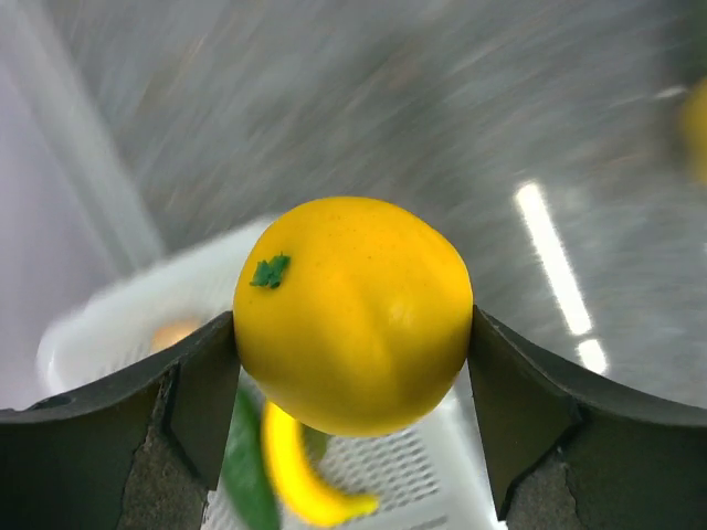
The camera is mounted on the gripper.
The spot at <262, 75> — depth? 370 millimeters.
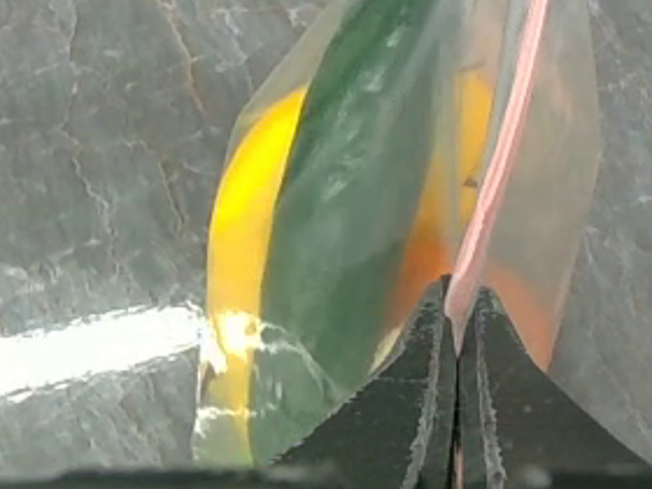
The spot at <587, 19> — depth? 527 millimeters.
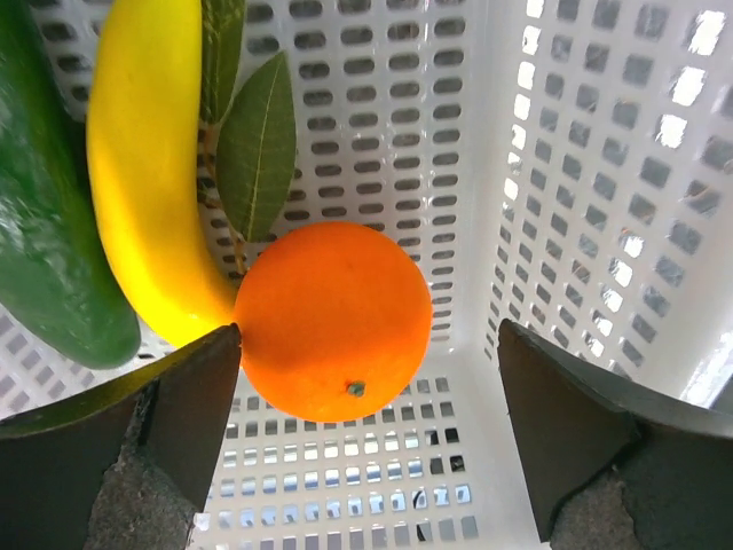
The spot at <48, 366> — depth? 201 millimeters.
